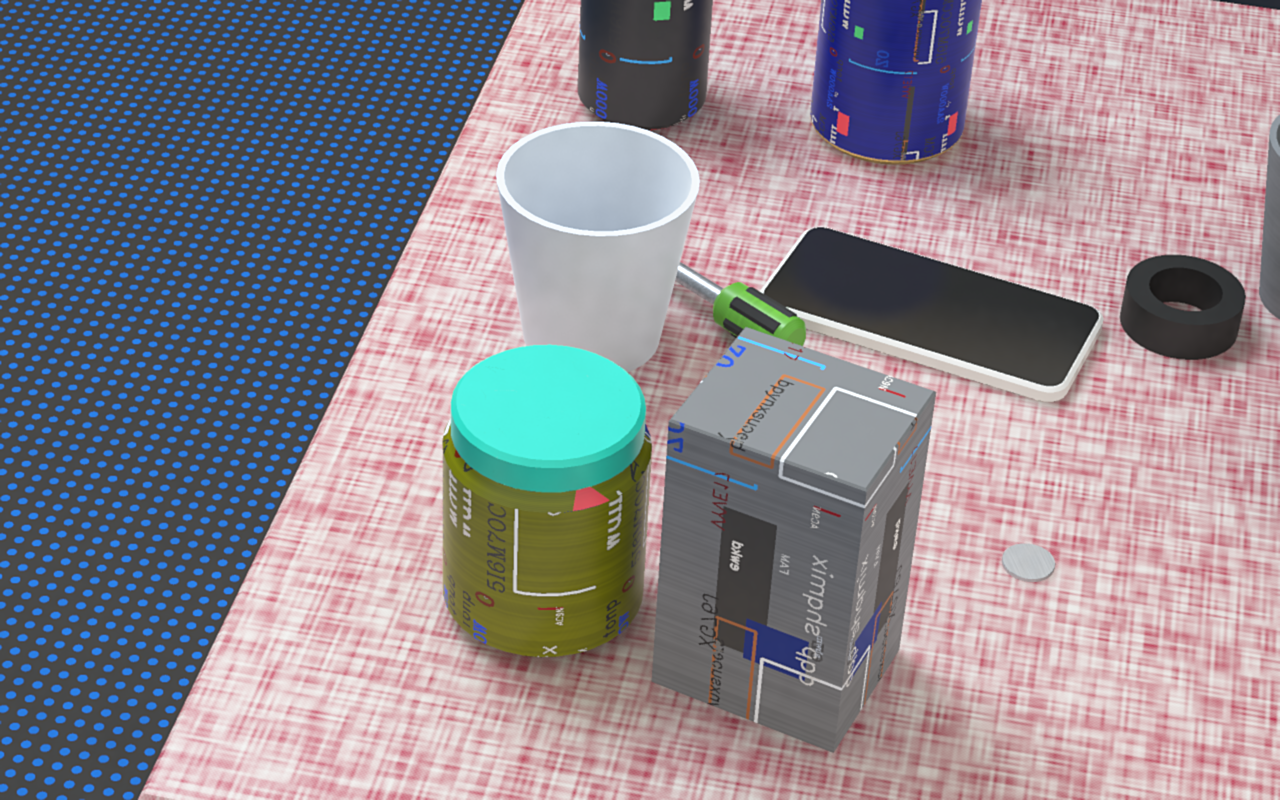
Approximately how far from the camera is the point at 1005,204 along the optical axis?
4.129ft

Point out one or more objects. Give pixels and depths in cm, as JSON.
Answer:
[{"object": "coin", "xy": [1028, 562], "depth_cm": 106.1}, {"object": "jar", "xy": [545, 500], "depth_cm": 95.9}]

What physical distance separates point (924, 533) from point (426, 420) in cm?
21.0

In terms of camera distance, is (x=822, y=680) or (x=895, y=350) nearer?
(x=822, y=680)

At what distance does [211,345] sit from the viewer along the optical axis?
7.444 ft

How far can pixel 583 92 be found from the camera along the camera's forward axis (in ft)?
4.25

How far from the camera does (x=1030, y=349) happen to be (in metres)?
1.16

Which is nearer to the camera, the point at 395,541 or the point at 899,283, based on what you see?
the point at 395,541

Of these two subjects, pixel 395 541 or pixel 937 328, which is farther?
pixel 937 328

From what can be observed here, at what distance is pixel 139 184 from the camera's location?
8.033 ft

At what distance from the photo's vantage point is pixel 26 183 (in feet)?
8.01

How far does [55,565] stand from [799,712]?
118.6 centimetres

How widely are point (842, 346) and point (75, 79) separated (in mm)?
1569

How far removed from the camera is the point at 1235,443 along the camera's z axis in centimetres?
112.8

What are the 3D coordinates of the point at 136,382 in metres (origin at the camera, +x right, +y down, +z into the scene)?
(-0.413, -0.014, 2.226)

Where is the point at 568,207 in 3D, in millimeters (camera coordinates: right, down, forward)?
(-31, -82, 1162)

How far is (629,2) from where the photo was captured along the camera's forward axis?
124.5 centimetres

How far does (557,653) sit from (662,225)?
191 millimetres
